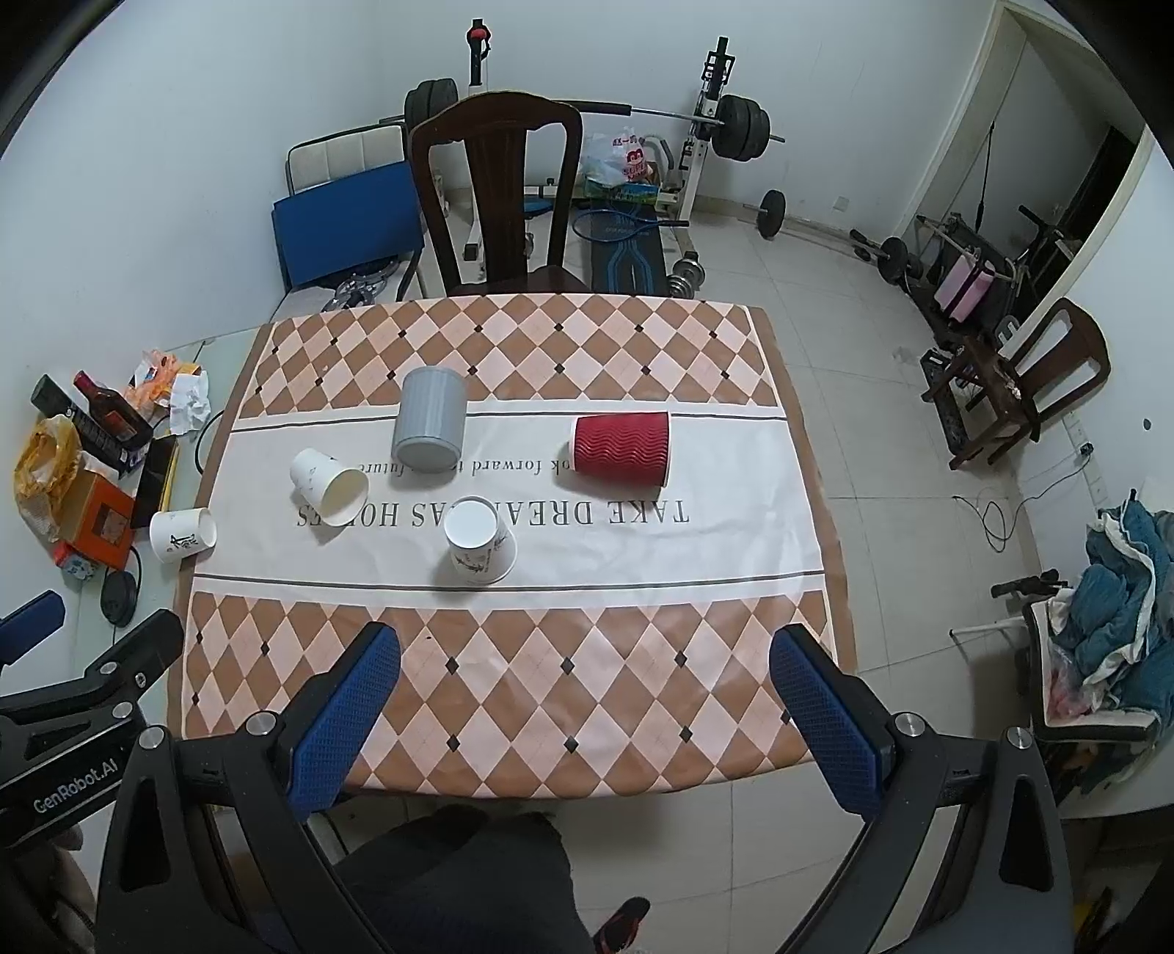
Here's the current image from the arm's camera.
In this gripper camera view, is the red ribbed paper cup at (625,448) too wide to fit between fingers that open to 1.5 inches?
Yes
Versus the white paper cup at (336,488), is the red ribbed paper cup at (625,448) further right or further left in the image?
right
